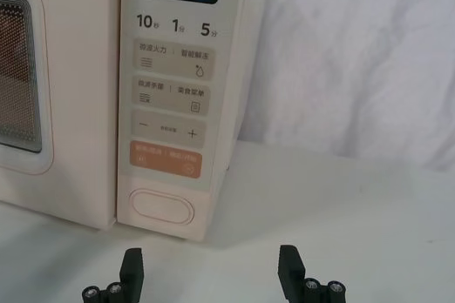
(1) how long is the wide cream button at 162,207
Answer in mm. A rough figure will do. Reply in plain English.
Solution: In real life, the wide cream button at 162,207 is about 57 millimeters long.
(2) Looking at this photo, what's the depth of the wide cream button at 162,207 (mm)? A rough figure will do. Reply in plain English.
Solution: The distance from the camera to the wide cream button at 162,207 is 293 millimeters.
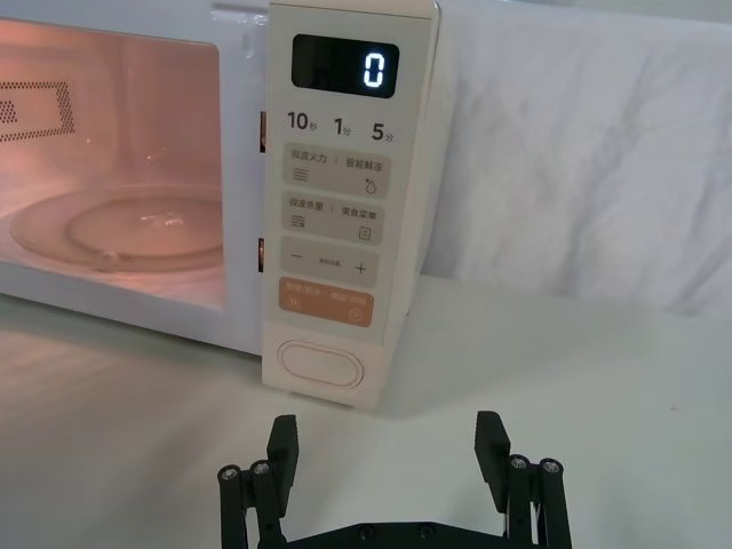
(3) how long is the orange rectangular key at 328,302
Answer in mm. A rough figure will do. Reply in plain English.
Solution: In real life, the orange rectangular key at 328,302 is about 59 millimeters long.
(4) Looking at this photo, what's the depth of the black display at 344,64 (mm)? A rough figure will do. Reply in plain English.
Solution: The distance from the camera to the black display at 344,64 is 216 millimeters.
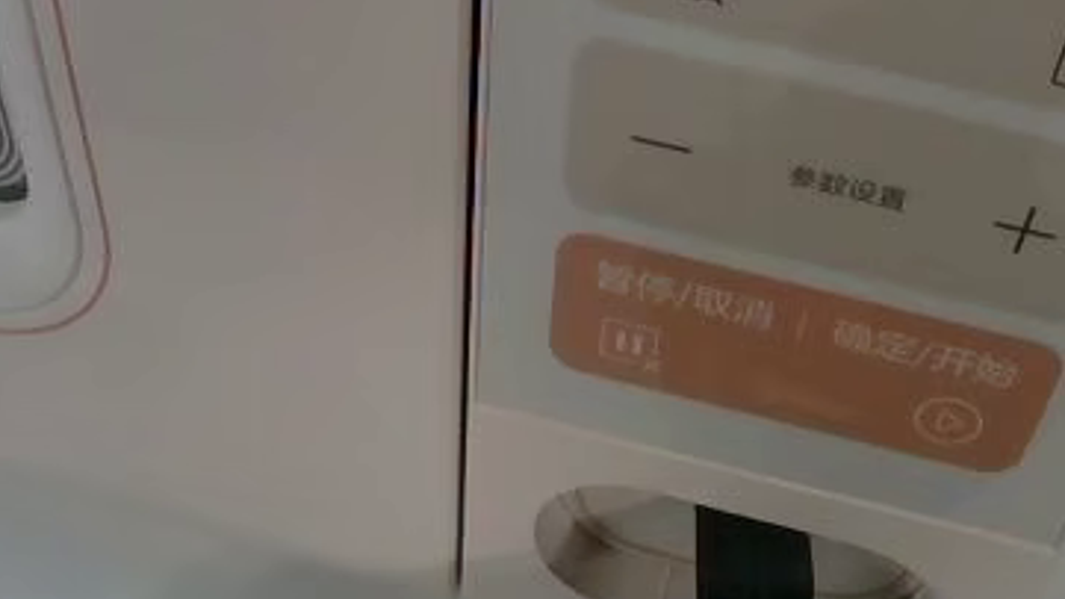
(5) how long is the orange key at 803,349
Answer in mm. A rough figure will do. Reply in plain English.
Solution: In real life, the orange key at 803,349 is about 59 millimeters long.
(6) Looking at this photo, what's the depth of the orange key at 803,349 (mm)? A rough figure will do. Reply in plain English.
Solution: The distance from the camera to the orange key at 803,349 is 136 millimeters.
